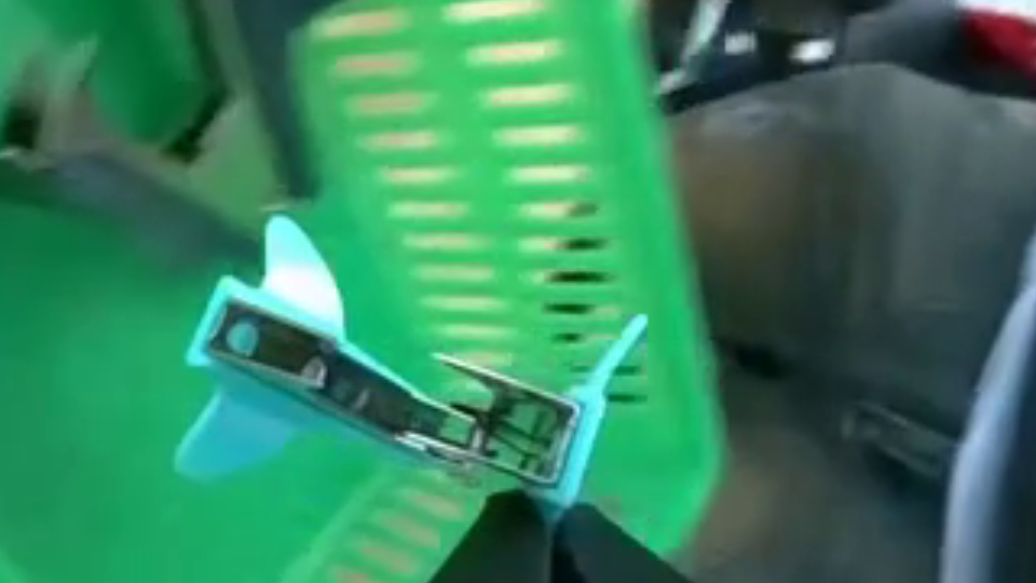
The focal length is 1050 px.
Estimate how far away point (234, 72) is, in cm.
15.3
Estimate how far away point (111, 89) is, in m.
0.148
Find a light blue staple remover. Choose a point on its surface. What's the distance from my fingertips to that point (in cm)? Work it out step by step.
Where the fingertips would meet: pixel (546, 547), depth ≈ 11.0 cm
Light blue staple remover: pixel (299, 383), depth ≈ 11.1 cm
Forward = object depth - fingertip depth = 11.1 - 11.0 = 0.1 cm
Right of the fingertips ≈ -2.6 cm
Down from the fingertips ≈ -1.7 cm
Straight-line distance = √(forward² + right² + down²) = √(0.1² + (-2.6)² + (-1.7)²) = 3.1 cm
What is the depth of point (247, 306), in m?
0.108
